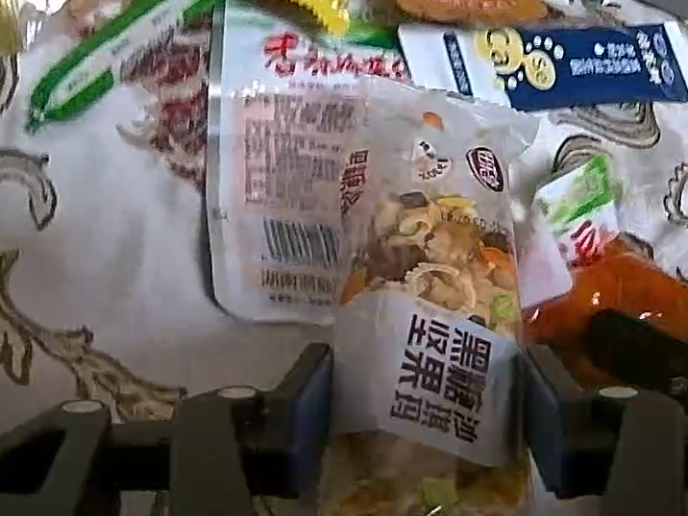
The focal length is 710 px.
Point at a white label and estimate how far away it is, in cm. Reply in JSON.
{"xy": [425, 375], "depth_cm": 13.3}
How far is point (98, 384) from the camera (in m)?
0.155
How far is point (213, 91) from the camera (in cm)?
23.3
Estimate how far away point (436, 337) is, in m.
0.140
